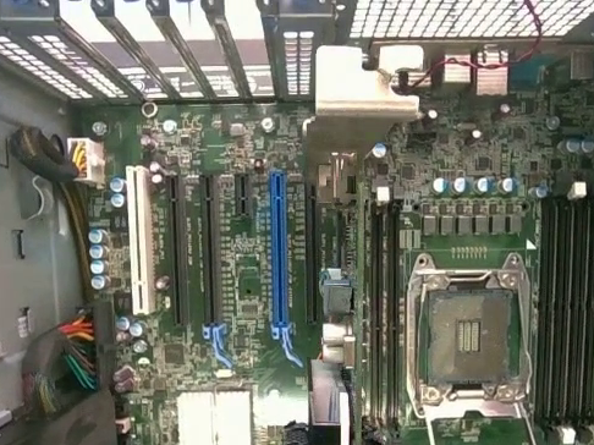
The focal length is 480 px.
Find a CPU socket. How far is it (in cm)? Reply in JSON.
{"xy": [468, 316], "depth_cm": 29.5}
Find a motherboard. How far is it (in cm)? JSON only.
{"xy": [237, 246], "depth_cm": 29.2}
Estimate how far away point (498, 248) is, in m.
0.29
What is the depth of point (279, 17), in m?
0.18
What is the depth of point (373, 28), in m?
0.23
